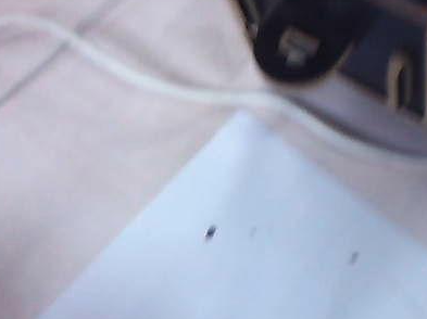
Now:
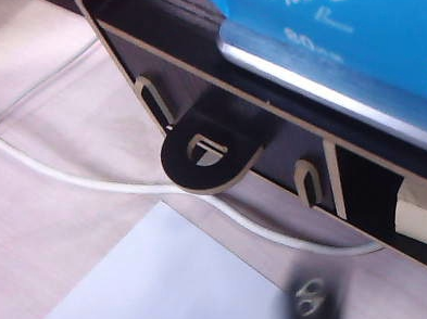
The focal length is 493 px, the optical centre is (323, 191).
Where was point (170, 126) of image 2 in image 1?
[256, 25]
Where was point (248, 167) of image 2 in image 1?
[337, 66]
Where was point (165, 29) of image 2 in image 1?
out of view
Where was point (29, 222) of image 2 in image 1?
[118, 127]
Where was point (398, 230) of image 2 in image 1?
out of view
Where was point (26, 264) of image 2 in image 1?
[117, 165]
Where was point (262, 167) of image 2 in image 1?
[350, 68]
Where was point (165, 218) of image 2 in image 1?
[247, 125]
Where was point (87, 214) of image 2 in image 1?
[171, 120]
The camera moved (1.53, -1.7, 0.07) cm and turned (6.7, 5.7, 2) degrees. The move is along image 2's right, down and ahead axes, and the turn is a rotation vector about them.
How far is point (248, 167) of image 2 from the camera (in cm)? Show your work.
Same point in image 1: (337, 66)
Lens distortion: small
Corrected for the turn = (337, 66) rotated by (-6.7, -5.7, -2) degrees = (285, 126)
Shift in y = 126 - 167 = -41 px
Pixels from centre = 126 - 191 = -65 px
Depth = (focal length * move down - pixels from centre * move ahead) / shift = (493 * (-1.7) - (-65) * 0.07) / (-41) = (-838.1 - (-4.55)) / (-41) = -833.55 / (-41) = 20.3 cm
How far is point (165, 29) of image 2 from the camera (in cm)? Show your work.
Same point in image 1: out of view, so can't triangulate
Estimated depth ≈ 17.9 cm
